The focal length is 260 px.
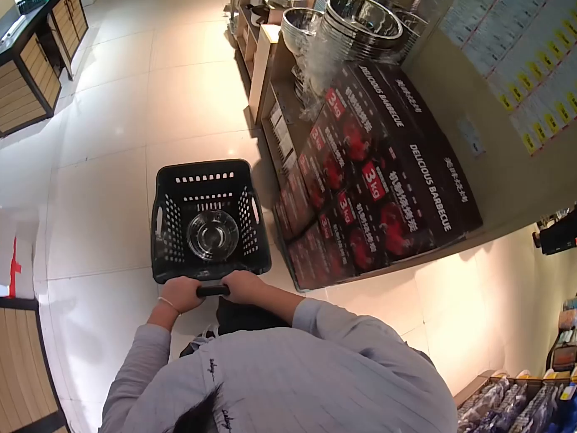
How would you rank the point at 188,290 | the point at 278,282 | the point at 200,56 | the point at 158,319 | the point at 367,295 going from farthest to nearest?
the point at 200,56 → the point at 367,295 → the point at 278,282 → the point at 188,290 → the point at 158,319

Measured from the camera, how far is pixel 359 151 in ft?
2.04

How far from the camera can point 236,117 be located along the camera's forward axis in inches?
66.91

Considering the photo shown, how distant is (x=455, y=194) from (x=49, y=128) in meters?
2.52

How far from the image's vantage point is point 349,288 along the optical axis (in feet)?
5.09

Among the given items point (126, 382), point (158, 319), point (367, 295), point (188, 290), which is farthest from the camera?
point (367, 295)

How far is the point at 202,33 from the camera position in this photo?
1798 mm

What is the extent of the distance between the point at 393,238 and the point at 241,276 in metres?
0.36

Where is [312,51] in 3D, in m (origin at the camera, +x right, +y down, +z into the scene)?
(0.088, -0.519, 0.699)

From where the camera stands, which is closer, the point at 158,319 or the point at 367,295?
the point at 158,319

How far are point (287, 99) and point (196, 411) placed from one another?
1355 millimetres

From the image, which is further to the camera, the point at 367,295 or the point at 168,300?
the point at 367,295

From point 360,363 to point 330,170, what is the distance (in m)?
0.63

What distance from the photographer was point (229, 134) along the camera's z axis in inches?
64.99

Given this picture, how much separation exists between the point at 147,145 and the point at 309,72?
1.21 m

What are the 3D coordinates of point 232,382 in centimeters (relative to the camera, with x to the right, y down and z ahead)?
(-5.8, 18.8, 24.3)

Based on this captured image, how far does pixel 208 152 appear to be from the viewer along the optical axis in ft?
5.15

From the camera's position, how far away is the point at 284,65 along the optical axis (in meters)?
1.13

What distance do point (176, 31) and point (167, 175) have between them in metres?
1.75

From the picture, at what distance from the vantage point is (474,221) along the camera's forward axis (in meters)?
0.49

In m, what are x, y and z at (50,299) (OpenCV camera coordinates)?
(-1.393, 0.520, 0.982)

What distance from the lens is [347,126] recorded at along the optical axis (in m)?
0.64

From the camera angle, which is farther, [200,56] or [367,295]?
[200,56]
